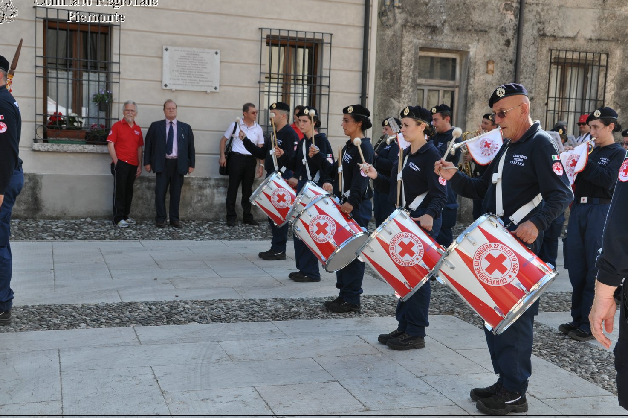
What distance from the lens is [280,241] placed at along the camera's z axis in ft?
26.9

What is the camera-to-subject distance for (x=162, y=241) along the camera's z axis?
30.4 ft

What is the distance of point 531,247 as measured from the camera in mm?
3732

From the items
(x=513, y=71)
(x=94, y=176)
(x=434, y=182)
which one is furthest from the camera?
(x=513, y=71)

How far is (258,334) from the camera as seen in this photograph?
507 cm

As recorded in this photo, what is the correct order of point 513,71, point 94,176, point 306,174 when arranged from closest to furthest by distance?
point 306,174 → point 94,176 → point 513,71

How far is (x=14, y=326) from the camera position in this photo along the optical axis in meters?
5.04

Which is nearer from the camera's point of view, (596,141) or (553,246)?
(596,141)

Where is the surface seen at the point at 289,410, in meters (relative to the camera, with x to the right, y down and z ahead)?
(-0.14, 1.13, 3.62)

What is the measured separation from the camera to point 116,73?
1061 cm

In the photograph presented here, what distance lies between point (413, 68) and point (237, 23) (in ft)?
11.1

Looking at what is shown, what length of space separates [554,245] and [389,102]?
18.1 ft

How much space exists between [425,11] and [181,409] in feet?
33.4

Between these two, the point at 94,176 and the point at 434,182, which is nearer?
the point at 434,182

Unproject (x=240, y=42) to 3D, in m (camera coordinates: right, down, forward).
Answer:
(-1.27, -2.89, 11.20)

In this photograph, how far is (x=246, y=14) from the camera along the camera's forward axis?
11171 mm

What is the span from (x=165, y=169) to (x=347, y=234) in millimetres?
5869

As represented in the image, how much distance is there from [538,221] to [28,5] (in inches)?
364

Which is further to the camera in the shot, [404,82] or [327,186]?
[404,82]

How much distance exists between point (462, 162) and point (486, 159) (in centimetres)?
496

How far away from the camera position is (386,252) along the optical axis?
4375mm

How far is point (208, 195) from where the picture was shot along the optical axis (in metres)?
11.2

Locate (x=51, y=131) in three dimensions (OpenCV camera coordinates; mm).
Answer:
(-4233, -1246, 10469)
